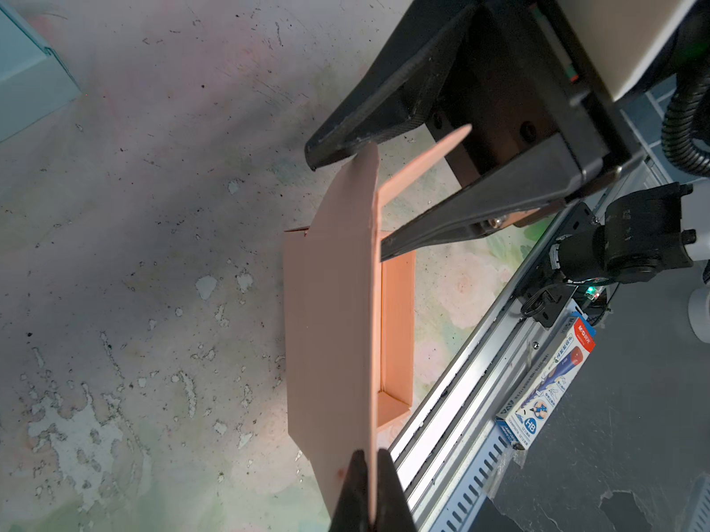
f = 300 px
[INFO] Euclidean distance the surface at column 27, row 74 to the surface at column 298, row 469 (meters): 0.394
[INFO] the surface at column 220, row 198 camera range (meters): 0.324
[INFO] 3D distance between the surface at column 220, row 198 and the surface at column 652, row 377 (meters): 0.667
